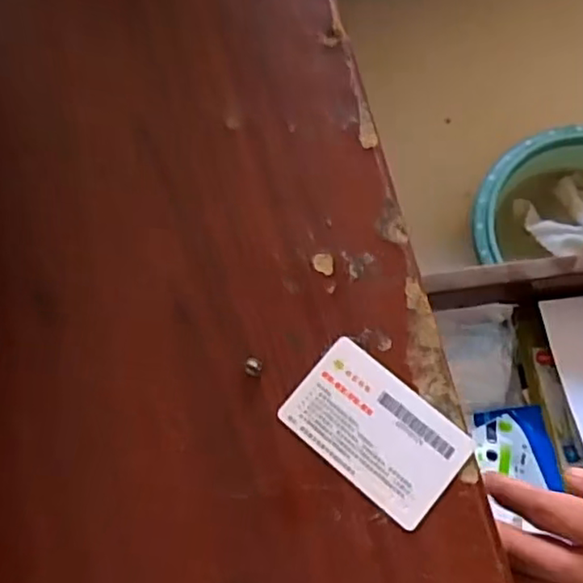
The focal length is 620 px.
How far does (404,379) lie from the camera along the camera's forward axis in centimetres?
31.6

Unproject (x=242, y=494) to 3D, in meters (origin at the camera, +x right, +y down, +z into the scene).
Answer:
(-0.024, 0.100, 0.304)

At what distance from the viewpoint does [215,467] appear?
308 mm

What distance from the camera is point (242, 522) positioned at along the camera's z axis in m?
0.300

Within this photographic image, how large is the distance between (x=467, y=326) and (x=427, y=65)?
1162 millimetres

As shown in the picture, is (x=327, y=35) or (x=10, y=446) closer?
(x=10, y=446)

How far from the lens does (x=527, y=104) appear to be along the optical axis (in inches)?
60.26

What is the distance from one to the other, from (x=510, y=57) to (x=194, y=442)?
1.419m

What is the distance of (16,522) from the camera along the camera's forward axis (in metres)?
0.301

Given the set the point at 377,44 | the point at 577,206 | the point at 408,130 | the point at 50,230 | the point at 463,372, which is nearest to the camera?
the point at 50,230

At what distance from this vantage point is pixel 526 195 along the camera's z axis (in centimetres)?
107.5

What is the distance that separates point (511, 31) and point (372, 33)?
314mm

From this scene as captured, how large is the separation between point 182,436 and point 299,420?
5.9cm

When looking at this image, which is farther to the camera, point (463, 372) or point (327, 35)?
point (463, 372)

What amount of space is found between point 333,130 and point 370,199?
0.155ft

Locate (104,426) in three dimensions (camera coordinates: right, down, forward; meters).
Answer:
(-0.094, 0.068, 0.313)

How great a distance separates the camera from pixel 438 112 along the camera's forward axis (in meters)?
1.558

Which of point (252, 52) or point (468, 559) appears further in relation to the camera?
point (252, 52)

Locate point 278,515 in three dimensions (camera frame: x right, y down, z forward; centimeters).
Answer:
(-0.6, 10.9, 30.1)

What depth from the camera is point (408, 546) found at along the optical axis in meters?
0.294

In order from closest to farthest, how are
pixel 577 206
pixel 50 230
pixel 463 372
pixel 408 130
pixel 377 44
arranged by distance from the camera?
pixel 50 230 → pixel 463 372 → pixel 577 206 → pixel 377 44 → pixel 408 130

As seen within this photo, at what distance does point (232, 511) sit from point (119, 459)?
0.202 feet

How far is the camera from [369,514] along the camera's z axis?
0.982 feet
